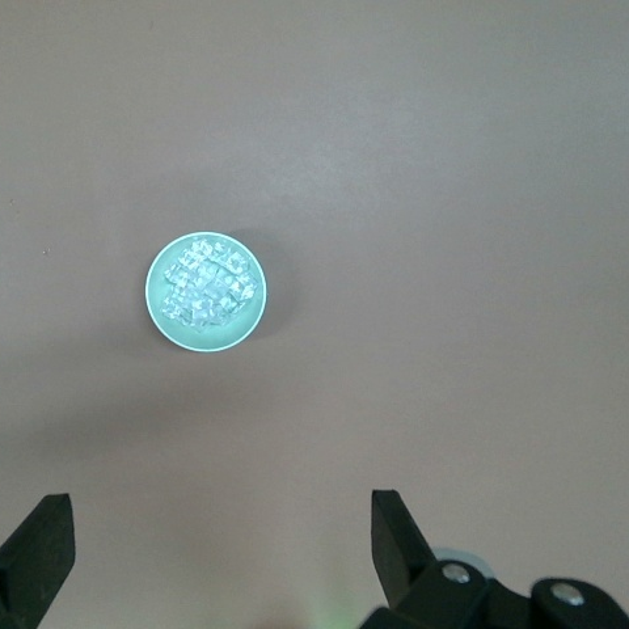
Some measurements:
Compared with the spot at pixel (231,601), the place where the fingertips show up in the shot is higher.
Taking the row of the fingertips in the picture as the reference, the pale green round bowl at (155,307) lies above it.
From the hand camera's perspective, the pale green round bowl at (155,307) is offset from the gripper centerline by 0.02 m up.
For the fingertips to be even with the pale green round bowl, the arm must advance 0.42 m.
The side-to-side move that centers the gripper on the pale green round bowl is 0.10 m to the left.
